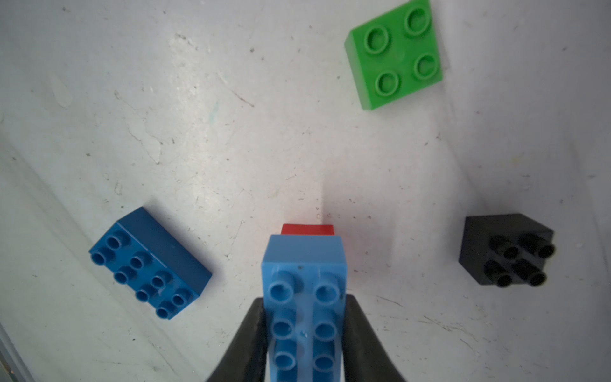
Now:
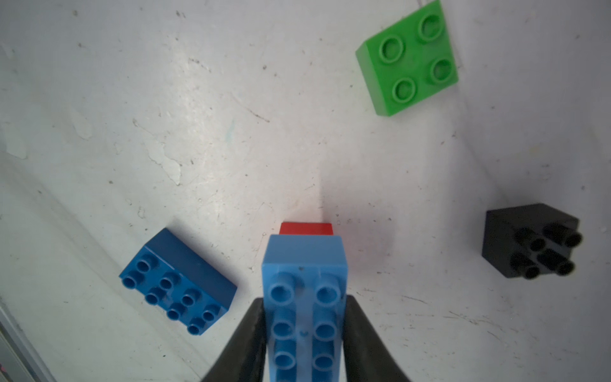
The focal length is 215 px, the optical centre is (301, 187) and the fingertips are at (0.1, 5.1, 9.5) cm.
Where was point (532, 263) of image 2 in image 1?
[505, 271]
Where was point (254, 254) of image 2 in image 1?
[231, 241]
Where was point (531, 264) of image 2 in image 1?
[504, 272]
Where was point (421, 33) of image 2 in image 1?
[407, 26]
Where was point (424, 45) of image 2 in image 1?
[410, 39]
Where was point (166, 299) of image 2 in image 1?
[136, 279]
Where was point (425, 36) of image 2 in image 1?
[411, 29]
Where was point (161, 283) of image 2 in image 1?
[132, 262]
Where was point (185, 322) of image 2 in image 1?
[154, 305]
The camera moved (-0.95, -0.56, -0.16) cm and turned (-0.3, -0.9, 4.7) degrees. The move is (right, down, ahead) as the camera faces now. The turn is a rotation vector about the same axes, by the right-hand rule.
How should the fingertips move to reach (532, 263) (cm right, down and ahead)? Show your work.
Match in image 1: (505, 271)
Lens distortion: small
Corrected for the turn = (505, 271) rotated by (0.3, 0.9, -4.7) degrees = (517, 254)
Disparity in x = 517 - 532 = -15 px
Pixels from centre = 517 - 301 = 216 px
Depth = (focal length · move right - pixels from centre · move ahead) / disparity = (215 · (-0.95) - 216 · (-0.16)) / (-15) = (-204.25 - (-34.56)) / (-15) = -169.69 / (-15) = 11.3 cm
Right of the camera ≈ 12.2 cm
Down from the camera ≈ 3.8 cm
Offset = (right, down, depth) - fingertips = (12.2, 3.8, 11.3) - (0.1, 5.1, 9.5) = (12.1, -1.3, 1.8) cm
Between the fingers? no
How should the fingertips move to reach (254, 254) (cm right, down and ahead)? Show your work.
Match in image 1: (231, 241)
Lens distortion: small
Corrected for the turn = (231, 241) rotated by (0.3, 0.9, -4.7) degrees = (239, 245)
Disparity in x = 239 - 254 = -15 px
Pixels from centre = 239 - 301 = -62 px
Depth = (focal length · move right - pixels from centre · move ahead) / disparity = (215 · (-0.95) - (-62) · (-0.16)) / (-15) = (-204.25 - 9.92) / (-15) = -214.17 / (-15) = 14.3 cm
Right of the camera ≈ -3.1 cm
Down from the camera ≈ 4.2 cm
Offset = (right, down, depth) - fingertips = (-3.1, 4.2, 14.3) - (0.1, 5.1, 9.5) = (-3.2, -0.9, 4.8) cm
Between the fingers? no
